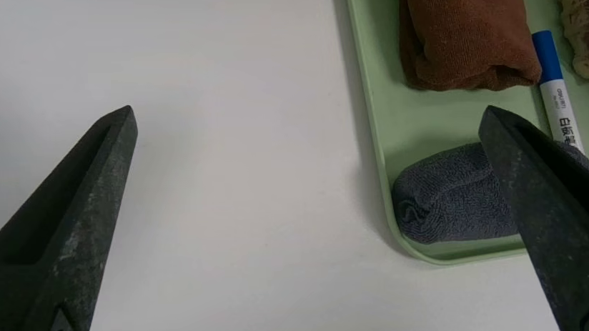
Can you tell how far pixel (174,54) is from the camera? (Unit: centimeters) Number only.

29.4

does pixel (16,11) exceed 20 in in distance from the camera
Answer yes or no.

no

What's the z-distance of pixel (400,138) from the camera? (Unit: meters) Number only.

0.315

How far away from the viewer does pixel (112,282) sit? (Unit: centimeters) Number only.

26.3

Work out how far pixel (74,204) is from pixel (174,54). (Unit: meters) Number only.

0.228

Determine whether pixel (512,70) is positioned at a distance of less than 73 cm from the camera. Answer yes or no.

yes

